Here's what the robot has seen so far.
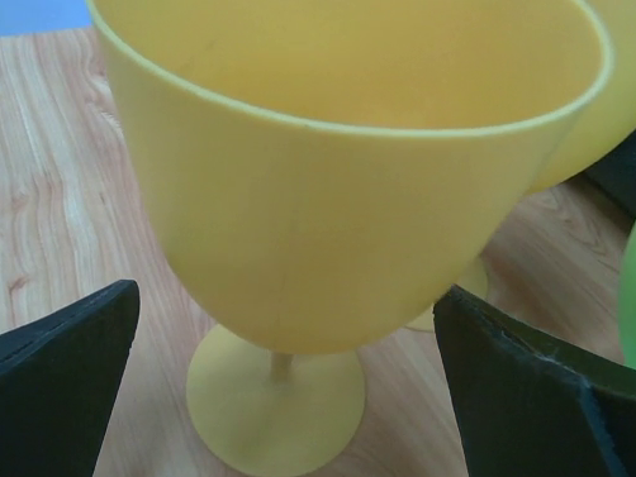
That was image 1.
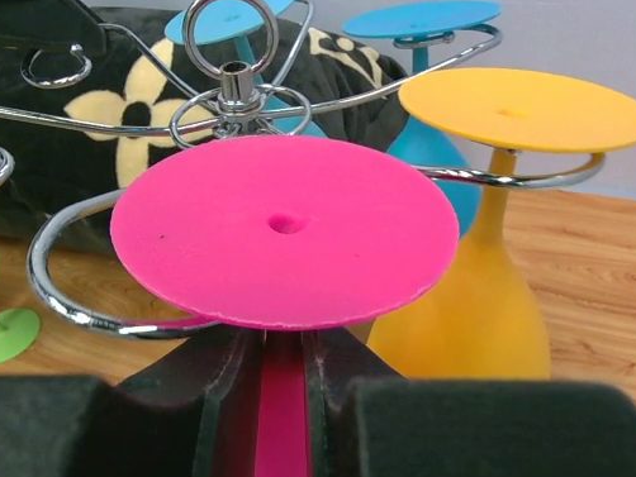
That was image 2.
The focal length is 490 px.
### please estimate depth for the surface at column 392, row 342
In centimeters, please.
21.0 cm.

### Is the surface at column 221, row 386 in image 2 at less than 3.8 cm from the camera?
No.

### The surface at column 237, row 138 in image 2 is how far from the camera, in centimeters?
13.6 cm.

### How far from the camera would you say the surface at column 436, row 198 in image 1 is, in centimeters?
6.7 cm.

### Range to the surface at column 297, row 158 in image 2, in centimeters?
13.0 cm.

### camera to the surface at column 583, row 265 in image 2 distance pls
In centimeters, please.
57.1 cm.

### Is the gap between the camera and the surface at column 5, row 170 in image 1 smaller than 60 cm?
Yes.

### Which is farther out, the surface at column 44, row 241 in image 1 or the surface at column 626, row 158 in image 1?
The surface at column 626, row 158 in image 1.

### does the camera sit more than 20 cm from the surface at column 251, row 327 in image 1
No.

